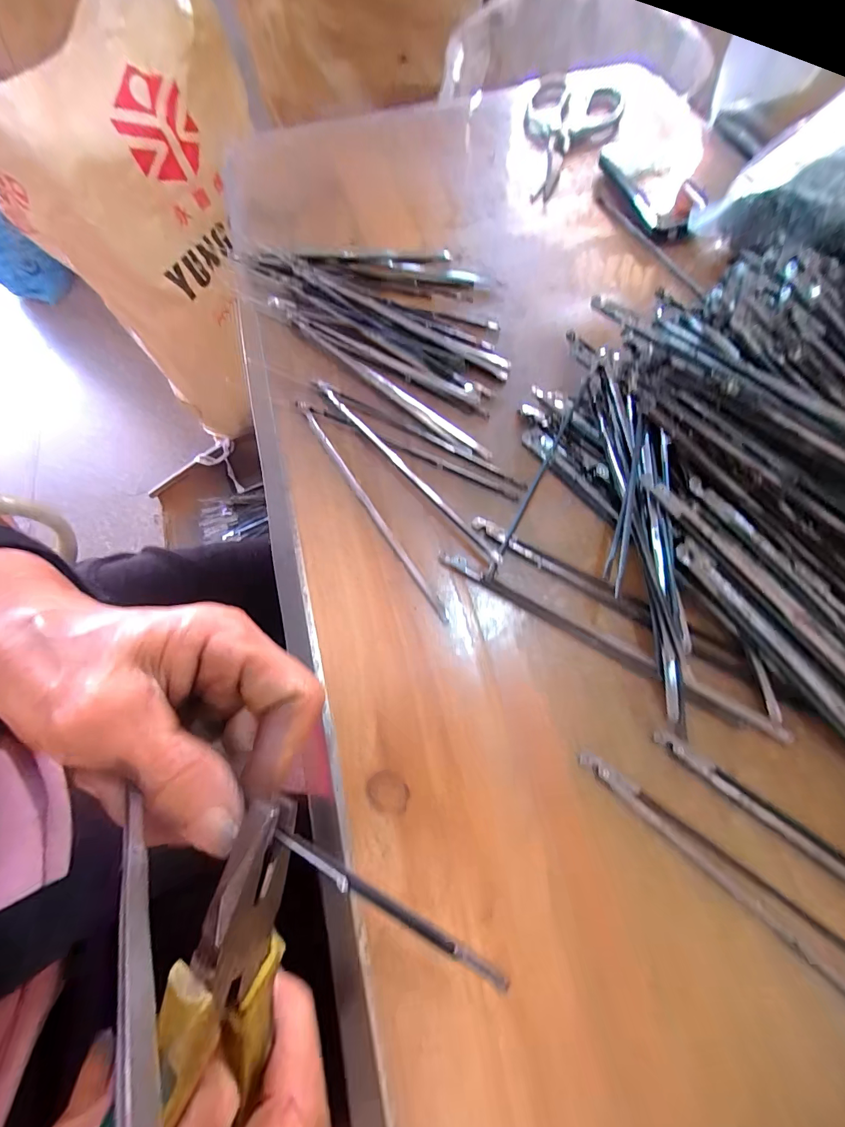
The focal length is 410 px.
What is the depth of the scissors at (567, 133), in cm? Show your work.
Opposite edges: (546, 77), (546, 203)
True size across the line of sight ≈ 12.5 cm
Apparent size = 203 − 77 = 126 px
Depth = focal length × true size ÷ apparent size = 410 × 12.5 ÷ 126 = 40.7 cm
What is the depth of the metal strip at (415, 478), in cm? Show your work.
Opposite edges: (317, 383), (498, 562)
True size across the line of sight ≈ 16.1 cm
Apparent size = √((498 − 317)² + (562 − 383)²) = 255 px
Depth = focal length × true size ÷ apparent size = 410 × 16.1 ÷ 255 = 25.9 cm
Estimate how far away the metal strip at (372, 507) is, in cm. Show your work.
Opposite edges: (298, 402), (448, 623)
True size across the line of sight ≈ 16.5 cm
Apparent size = √((448 − 298)² + (623 − 402)²) = 267 px
Depth = focal length × true size ÷ apparent size = 410 × 16.5 ÷ 267 = 25.3 cm
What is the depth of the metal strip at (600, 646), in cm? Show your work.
Opposite edges: (440, 558), (791, 738)
True size across the line of sight ≈ 20.7 cm
Apparent size = √((791 − 440)² + (738 − 558)²) = 394 px
Depth = focal length × true size ÷ apparent size = 410 × 20.7 ÷ 394 = 21.5 cm
